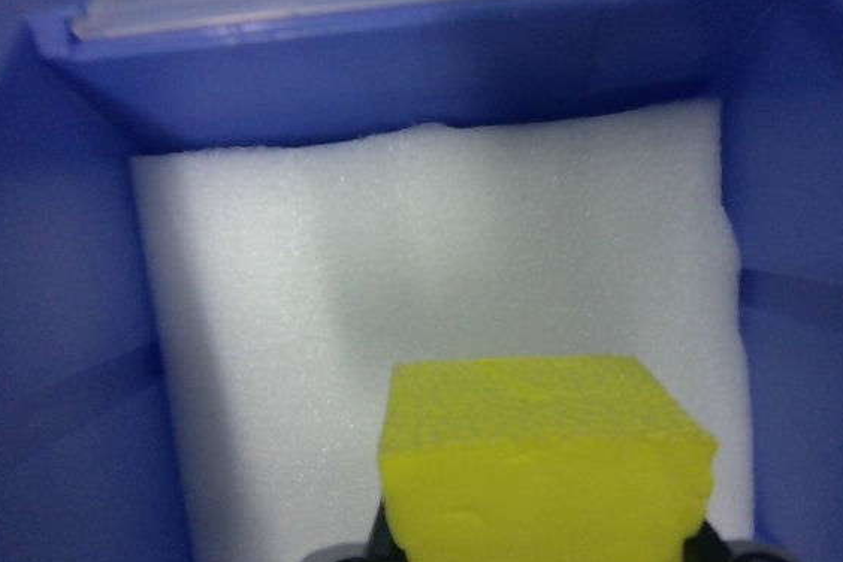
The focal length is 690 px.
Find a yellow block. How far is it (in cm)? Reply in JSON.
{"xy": [546, 489], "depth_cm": 13.4}
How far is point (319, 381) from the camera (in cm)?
20.2
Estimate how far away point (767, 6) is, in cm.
17.3
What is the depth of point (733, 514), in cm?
21.1
